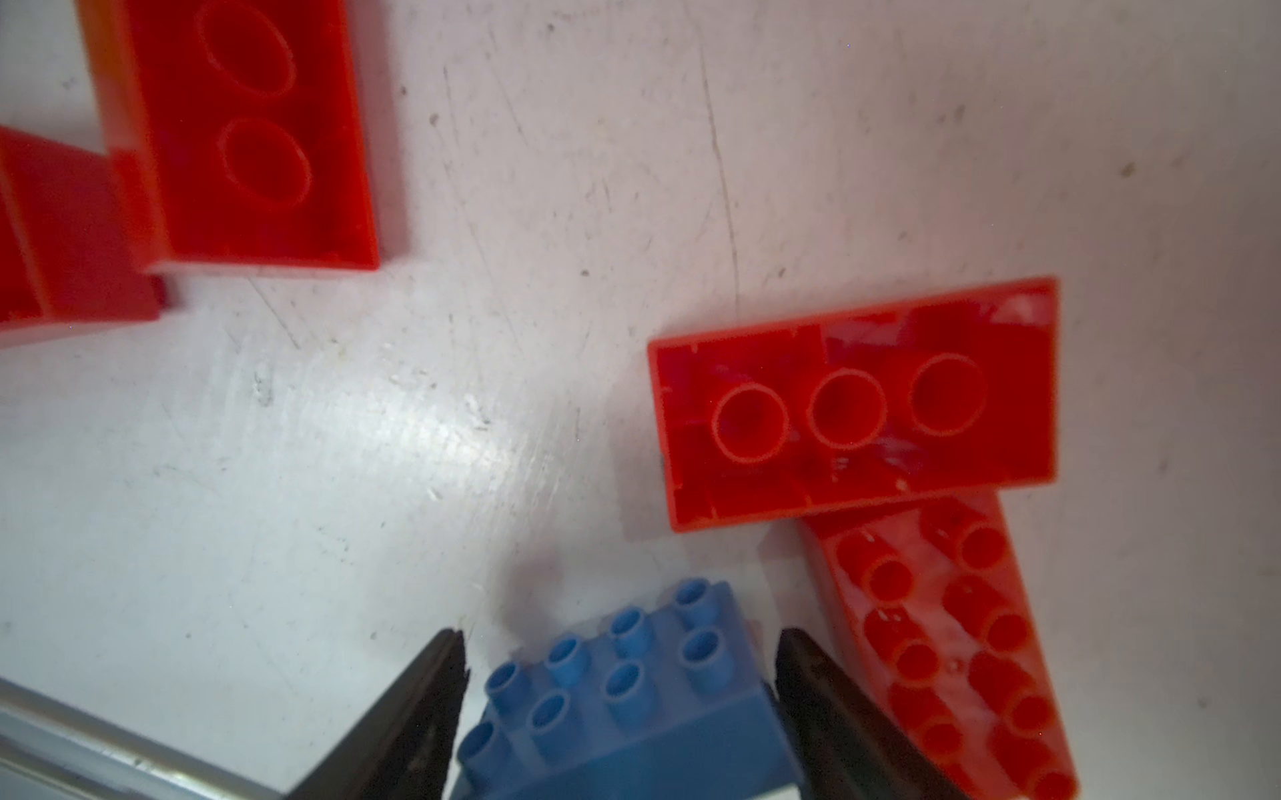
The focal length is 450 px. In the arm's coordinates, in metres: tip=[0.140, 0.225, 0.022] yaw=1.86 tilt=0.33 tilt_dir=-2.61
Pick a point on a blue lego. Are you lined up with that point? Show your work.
Blue lego: pixel (642, 715)
Spot straight below the gripper: (612, 653)
Gap right in the picture ≈ 0.007 m
Gap up in the picture ≈ -0.004 m
Picture right, in the arm's axes = (cos(yaw), sin(yaw)) = (cos(1.86), sin(1.86)) = (-0.285, 0.958)
Picture up, in the arm's axes = (-sin(yaw), cos(yaw)) = (-0.958, -0.285)
Move = gap right · picture right + gap up · picture up = 0.007 · (-0.285, 0.958) + (-0.004) · (-0.958, -0.285) = (0.002, 0.008) m
New position = tip + move = (0.140, 0.225) + (0.002, 0.008) = (0.142, 0.233) m
Distance to move = √(0.002² + 0.008²) = 0.008 m
Lined up (within 0.02 m)? 0.008 < 0.02, so yes
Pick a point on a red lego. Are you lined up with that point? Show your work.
Red lego: pixel (887, 404)
Spot straight below the gripper: (612, 653)
Gap right in the picture ≈ 0.048 m
Gap up in the picture ≈ 0.052 m
Picture right, in the arm's axes = (cos(yaw), sin(yaw)) = (cos(1.86), sin(1.86)) = (-0.285, 0.958)
Picture up, in the arm's axes = (-sin(yaw), cos(yaw)) = (-0.958, -0.285)
Move = gap right · picture right + gap up · picture up = 0.048 · (-0.285, 0.958) + 0.052 · (-0.958, -0.285) = (-0.063, 0.031) m
New position = tip + move = (0.140, 0.225) + (-0.063, 0.031) = (0.077, 0.256) m
Distance to move = √((-0.063)² + 0.031²) = 0.070 m
Lined up (within 0.02 m)? 0.070 ≥ 0.02, so no
